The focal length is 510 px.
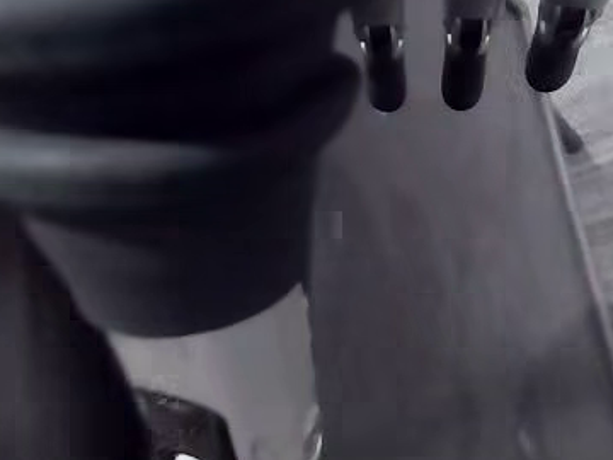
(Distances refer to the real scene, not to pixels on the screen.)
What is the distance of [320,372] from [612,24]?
2.081ft

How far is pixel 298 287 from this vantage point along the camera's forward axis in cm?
6.5

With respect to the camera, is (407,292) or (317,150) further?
(407,292)

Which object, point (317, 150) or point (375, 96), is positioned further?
point (375, 96)

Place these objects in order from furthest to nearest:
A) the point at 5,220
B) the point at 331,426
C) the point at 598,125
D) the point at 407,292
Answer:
the point at 598,125, the point at 407,292, the point at 331,426, the point at 5,220

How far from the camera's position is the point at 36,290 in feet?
0.302

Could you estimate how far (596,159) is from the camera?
0.577 m

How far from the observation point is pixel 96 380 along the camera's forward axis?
93 mm

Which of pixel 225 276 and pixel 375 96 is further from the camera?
pixel 375 96

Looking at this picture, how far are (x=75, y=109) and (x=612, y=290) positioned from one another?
63.2 centimetres

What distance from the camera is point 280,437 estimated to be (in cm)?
7.5

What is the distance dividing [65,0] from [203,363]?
39 millimetres

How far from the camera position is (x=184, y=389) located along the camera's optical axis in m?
0.066

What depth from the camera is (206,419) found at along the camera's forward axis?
2.75 inches

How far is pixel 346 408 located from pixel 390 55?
0.106 metres

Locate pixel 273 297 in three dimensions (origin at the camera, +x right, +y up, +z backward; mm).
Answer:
(-4, -8, -62)

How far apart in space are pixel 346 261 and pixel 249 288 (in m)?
0.116

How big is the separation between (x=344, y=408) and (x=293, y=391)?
0.094m

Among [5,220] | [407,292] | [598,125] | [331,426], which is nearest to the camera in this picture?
[5,220]

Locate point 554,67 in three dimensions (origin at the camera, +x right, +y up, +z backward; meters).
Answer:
(0.082, 0.054, -0.161)

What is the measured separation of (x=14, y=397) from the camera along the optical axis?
8.5 cm

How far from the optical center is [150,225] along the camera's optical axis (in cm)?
5.2

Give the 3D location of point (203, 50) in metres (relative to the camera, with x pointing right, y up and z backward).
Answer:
(-0.009, 0.016, -0.047)
